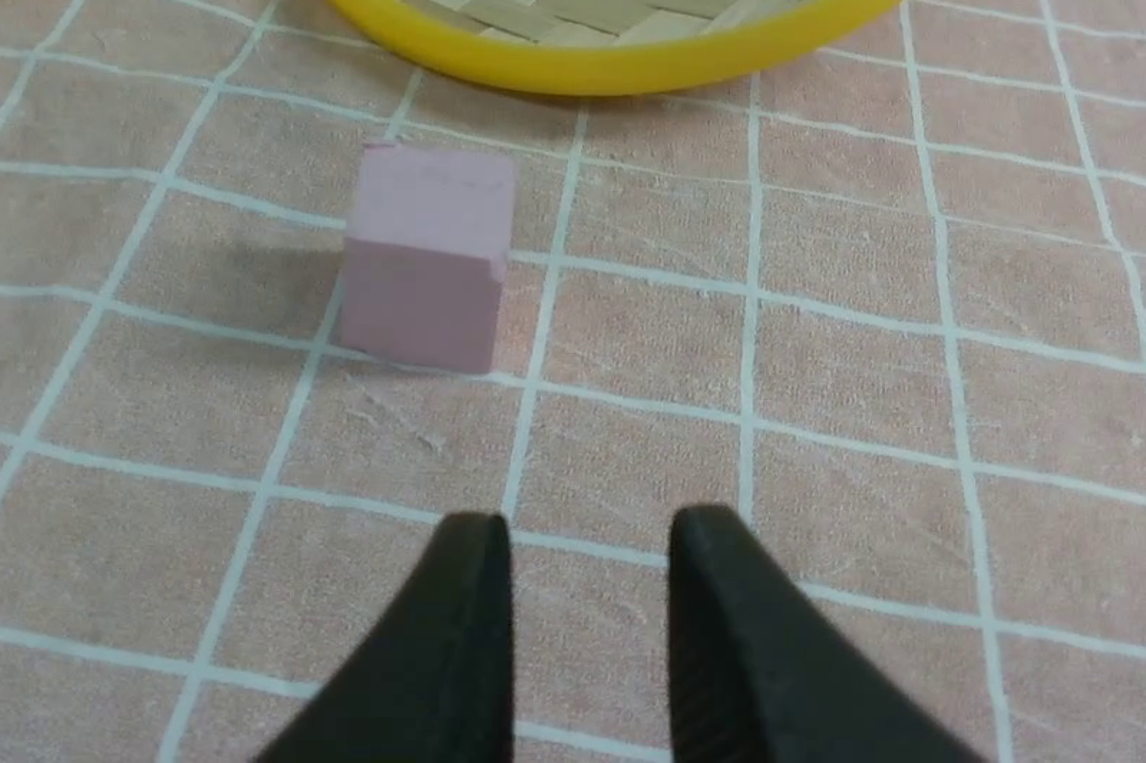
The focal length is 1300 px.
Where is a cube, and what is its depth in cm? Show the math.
Pixel: (428, 234)
Endpoints: (412, 364), (438, 149)
Size in pixels = √((438 - 412)² + (364 - 149)²) = 217 px
True size ≈ 4.7 cm
Distance = focal length · true size / size in pixels = 1300 · 4.7 / 217 = 28.2 cm
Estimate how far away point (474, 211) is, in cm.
27.2
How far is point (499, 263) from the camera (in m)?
0.264
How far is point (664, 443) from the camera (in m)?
0.277
